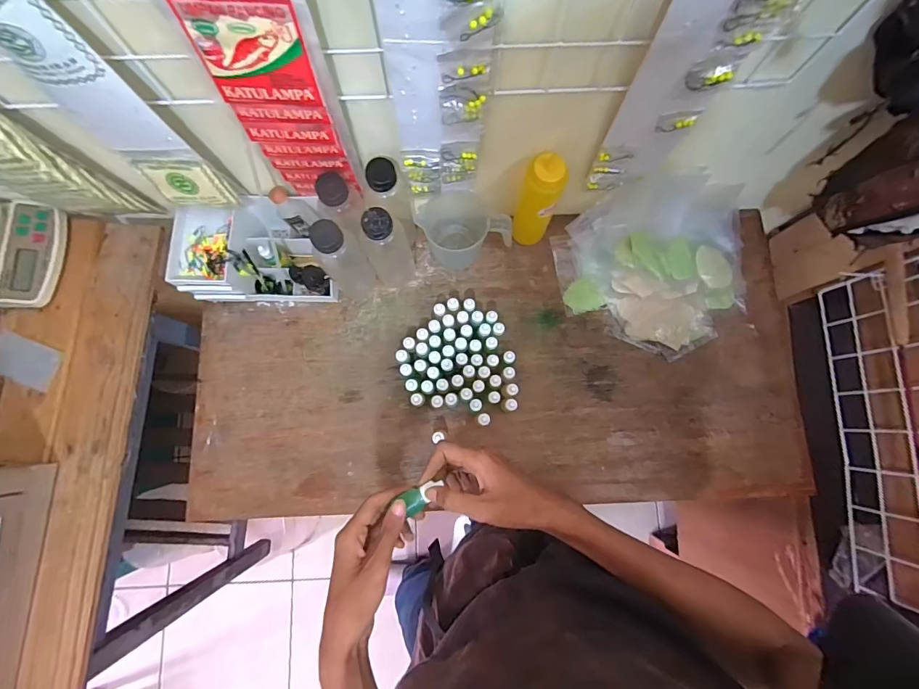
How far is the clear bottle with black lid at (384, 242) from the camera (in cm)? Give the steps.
Edges: (370, 207), (403, 285)
Physical size: about 13.0 cm
Size in pixels = sqrt((403 - 370)^2 + (285 - 207)^2) = 85 px
Focal length: about 410 px
Distance from the camera = focal length * physical size / size in pixels = 410 * 13.0 / 85 = 62.7 cm
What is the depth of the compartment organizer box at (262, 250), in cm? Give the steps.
Edges: (166, 281), (334, 282)
Physical size: about 27.6 cm
Size in pixels = sqrt((334 - 166)^2 + (282 - 281)^2) = 168 px
Distance from the camera = focal length * physical size / size in pixels = 410 * 27.6 / 168 = 67.4 cm
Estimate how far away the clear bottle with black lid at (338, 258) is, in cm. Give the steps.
Edges: (315, 221), (368, 294)
Physical size: about 13.6 cm
Size in pixels = sqrt((368 - 315)^2 + (294 - 221)^2) = 90 px
Distance from the camera = focal length * physical size / size in pixels = 410 * 13.6 / 90 = 62.0 cm
